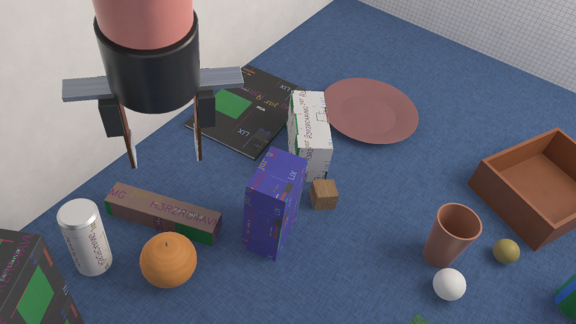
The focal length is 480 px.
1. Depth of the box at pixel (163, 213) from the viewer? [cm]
approx. 77.8 cm
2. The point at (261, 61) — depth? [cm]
approx. 115.3 cm
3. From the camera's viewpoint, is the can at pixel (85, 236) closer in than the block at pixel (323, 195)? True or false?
true
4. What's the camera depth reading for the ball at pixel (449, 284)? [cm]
approx. 74.2 cm
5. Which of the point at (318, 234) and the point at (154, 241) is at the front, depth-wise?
the point at (154, 241)
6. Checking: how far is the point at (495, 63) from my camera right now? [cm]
approx. 126.0 cm
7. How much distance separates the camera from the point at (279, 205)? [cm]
approx. 67.9 cm
